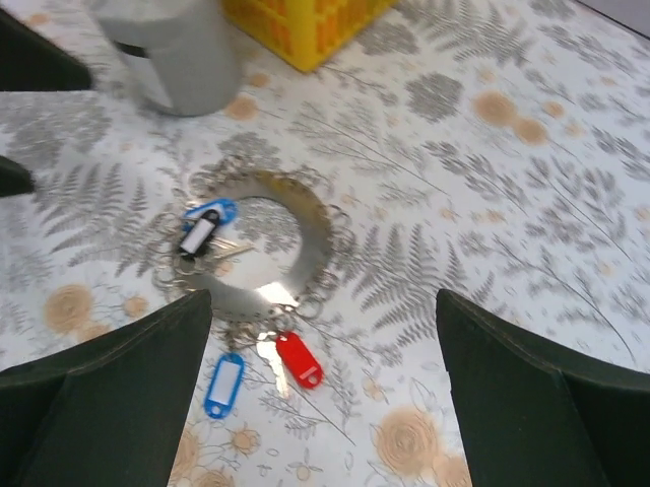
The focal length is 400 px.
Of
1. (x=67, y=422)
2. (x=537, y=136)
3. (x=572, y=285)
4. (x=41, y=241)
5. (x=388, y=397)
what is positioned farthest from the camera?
(x=537, y=136)

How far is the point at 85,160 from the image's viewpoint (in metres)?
0.379

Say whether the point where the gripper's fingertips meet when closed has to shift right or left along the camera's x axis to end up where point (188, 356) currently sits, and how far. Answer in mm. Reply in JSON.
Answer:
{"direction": "left", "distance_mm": 41}

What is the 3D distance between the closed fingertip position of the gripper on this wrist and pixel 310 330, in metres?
0.175

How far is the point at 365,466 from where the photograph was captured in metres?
0.282

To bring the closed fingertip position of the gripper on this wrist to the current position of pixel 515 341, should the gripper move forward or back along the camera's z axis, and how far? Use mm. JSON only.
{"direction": "back", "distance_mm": 56}

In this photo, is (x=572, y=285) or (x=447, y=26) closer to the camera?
(x=572, y=285)

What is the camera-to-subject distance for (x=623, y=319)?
12.39 inches

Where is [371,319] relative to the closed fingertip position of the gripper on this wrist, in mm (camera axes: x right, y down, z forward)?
(38, 38, 170)

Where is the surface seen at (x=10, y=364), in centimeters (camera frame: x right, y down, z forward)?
(-24.9, 9.3, 31.3)

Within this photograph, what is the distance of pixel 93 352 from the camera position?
0.279 ft

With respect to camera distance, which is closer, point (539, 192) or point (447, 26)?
point (539, 192)

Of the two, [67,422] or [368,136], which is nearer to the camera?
[67,422]

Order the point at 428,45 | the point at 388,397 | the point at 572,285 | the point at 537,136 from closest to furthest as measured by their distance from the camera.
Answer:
the point at 388,397, the point at 572,285, the point at 537,136, the point at 428,45

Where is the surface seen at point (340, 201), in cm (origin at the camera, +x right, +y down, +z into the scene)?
(1.4, -4.2, 35.8)

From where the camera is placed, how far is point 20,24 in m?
0.213

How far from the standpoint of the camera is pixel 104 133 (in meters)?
0.390

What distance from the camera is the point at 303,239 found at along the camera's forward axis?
345 millimetres

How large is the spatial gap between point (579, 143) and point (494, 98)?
0.090m

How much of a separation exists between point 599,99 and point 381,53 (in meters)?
0.223

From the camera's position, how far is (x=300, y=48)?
0.369 m

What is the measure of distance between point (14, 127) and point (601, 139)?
1.887 ft

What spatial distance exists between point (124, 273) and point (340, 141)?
0.745 feet

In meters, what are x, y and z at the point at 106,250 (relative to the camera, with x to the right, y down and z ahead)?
(-0.191, 0.002, 0.346)

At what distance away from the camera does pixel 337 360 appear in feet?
1.012

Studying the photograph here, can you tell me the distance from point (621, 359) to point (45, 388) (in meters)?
0.369

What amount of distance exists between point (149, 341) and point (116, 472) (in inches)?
1.12
